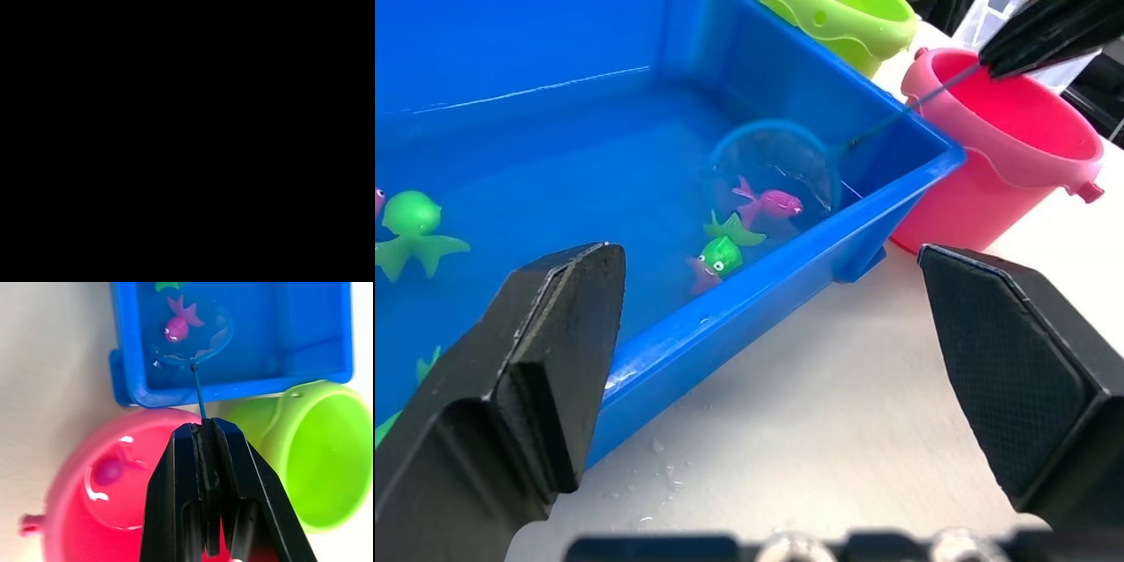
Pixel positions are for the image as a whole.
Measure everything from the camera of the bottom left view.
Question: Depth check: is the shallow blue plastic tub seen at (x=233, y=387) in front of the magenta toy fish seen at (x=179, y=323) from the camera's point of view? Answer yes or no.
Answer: Yes

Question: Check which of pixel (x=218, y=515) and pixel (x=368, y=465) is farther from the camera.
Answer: Pixel (x=368, y=465) is deeper.

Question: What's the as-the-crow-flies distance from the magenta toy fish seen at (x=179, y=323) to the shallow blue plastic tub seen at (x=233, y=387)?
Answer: 0.075 m or so.

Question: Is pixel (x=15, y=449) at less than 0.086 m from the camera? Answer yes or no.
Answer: No

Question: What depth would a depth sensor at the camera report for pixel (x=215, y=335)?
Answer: Looks like 0.202 m.

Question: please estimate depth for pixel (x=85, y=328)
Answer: I'd say 0.188 m.

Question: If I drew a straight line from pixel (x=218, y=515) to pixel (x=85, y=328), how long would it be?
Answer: approx 0.186 m

